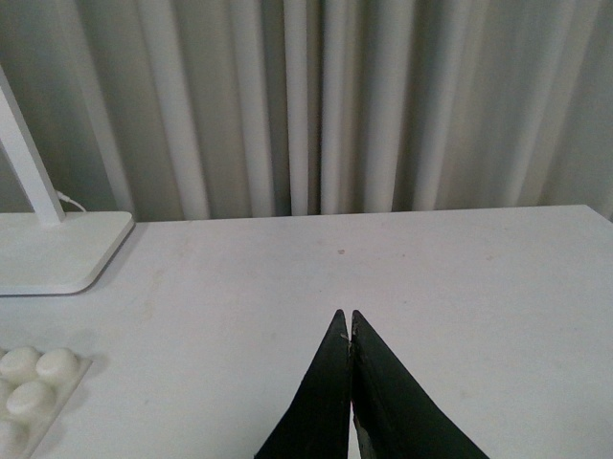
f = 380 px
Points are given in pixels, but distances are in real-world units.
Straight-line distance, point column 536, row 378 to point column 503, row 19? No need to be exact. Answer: ~445 mm
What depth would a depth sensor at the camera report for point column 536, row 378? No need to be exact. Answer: ~328 mm
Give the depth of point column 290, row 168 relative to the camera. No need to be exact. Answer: ~572 mm
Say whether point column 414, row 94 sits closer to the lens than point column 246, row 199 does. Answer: Yep
